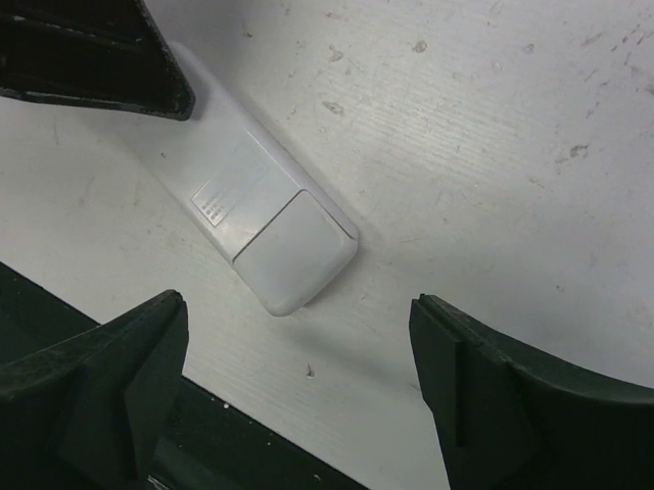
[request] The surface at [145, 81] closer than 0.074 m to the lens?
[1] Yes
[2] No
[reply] [2] No
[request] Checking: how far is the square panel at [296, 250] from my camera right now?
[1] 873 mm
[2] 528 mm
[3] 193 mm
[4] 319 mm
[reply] [3] 193 mm
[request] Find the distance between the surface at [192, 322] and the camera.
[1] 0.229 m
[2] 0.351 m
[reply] [1] 0.229 m
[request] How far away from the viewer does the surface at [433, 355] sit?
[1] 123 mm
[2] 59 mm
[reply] [1] 123 mm
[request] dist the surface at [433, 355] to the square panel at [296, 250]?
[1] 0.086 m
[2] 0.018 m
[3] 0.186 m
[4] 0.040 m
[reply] [1] 0.086 m
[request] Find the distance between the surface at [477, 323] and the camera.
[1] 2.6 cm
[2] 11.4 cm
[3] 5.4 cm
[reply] [2] 11.4 cm
